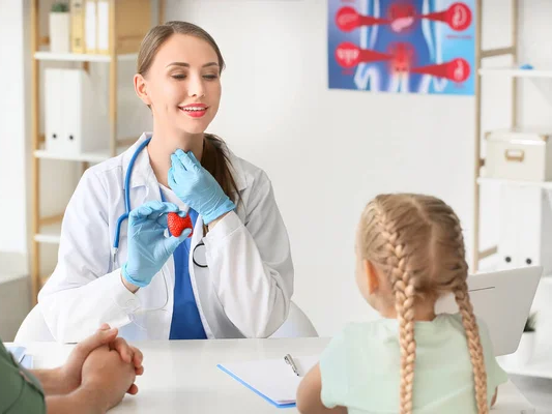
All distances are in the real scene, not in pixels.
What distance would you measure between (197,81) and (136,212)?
0.35 metres

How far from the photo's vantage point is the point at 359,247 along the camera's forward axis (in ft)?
4.78

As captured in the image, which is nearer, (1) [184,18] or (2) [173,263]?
(2) [173,263]

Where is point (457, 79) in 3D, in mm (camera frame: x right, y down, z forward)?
(703, -496, 3720)

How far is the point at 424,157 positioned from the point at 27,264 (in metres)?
1.75

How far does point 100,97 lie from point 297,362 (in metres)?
2.66

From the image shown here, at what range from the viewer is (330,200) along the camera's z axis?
4003 millimetres

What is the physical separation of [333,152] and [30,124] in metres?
1.29

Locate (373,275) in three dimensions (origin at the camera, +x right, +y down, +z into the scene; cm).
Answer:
(15, 10, 144)

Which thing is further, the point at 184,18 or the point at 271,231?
the point at 184,18

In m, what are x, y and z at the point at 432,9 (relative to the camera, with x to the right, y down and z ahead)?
(0.60, -0.76, 3.70)

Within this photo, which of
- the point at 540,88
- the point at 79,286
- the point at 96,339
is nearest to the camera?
the point at 96,339

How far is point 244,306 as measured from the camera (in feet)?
6.96

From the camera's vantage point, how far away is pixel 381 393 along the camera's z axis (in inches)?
54.5

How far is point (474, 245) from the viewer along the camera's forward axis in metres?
3.49

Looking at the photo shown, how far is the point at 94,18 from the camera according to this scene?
12.8 feet

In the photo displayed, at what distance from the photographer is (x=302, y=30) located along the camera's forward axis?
13.0ft

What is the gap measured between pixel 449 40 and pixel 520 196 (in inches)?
26.5

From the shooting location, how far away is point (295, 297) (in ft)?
13.6

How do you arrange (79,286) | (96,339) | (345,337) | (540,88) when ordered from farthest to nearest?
(540,88)
(79,286)
(96,339)
(345,337)

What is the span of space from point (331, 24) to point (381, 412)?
2711 mm

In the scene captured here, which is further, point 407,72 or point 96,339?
point 407,72

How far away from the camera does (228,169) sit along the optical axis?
229 cm
